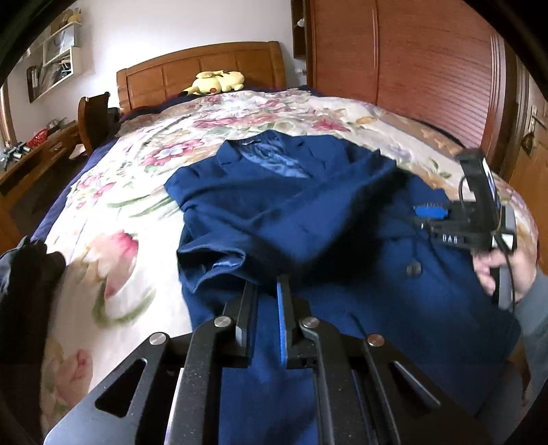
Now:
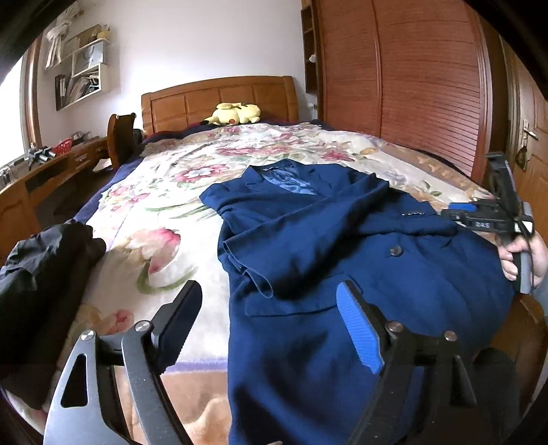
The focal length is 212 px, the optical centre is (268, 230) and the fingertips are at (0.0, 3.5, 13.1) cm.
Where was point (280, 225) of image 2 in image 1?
[256, 228]
